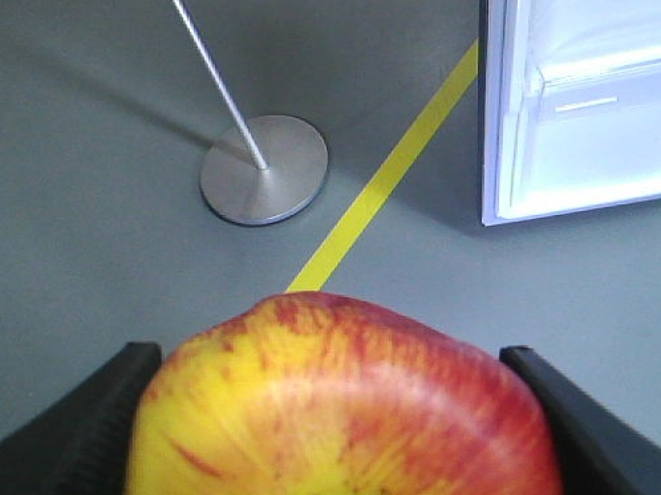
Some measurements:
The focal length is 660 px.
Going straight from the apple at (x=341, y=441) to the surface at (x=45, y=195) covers 155.0cm.
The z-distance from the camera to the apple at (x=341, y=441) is 8.7cm.
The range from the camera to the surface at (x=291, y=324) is 9.8cm.
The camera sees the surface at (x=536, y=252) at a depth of 118.9cm.
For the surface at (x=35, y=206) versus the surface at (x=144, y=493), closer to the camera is the surface at (x=144, y=493).
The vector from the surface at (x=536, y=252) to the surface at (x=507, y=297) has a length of 10.6cm.
